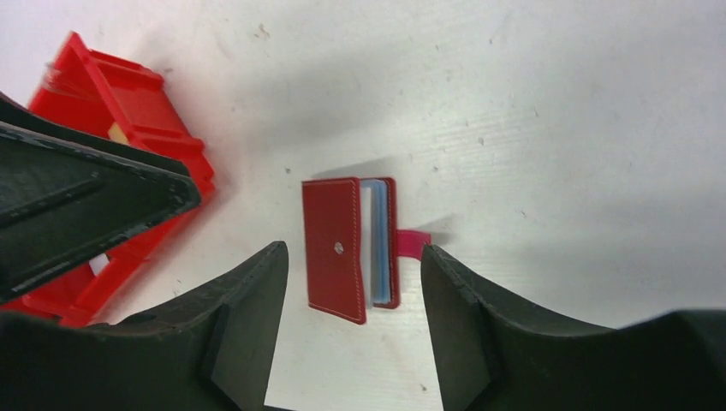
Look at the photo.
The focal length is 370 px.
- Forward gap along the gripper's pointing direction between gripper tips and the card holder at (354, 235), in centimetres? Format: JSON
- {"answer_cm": 7.1}
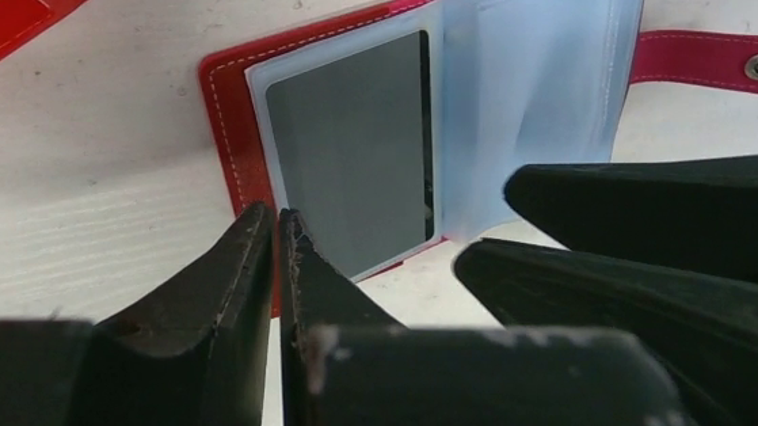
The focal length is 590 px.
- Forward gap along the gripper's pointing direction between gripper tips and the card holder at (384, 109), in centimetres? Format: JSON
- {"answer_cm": 4.9}
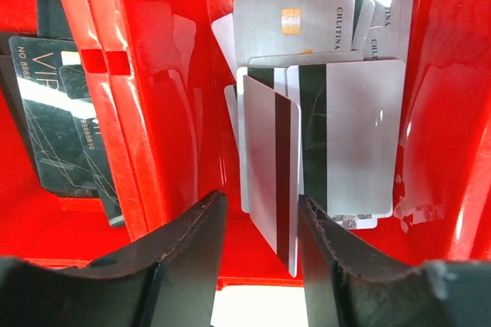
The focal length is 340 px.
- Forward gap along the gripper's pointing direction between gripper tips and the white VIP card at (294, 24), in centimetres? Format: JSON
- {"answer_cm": 6.3}
